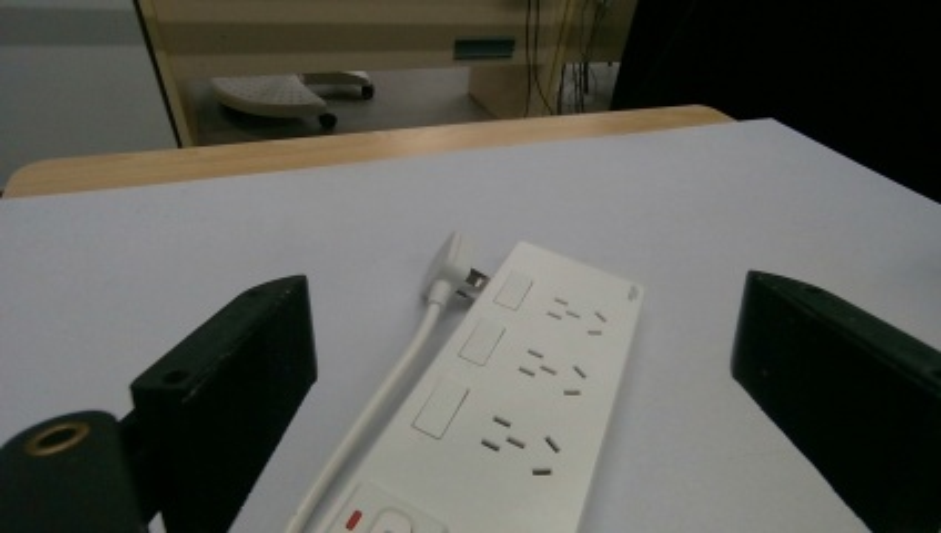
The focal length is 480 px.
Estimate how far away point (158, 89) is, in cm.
114.6
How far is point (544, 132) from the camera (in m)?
0.535
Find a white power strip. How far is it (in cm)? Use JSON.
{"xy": [478, 463], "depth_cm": 19.2}
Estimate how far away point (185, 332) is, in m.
0.252
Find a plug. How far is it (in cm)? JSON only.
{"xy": [451, 278], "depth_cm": 27.4}
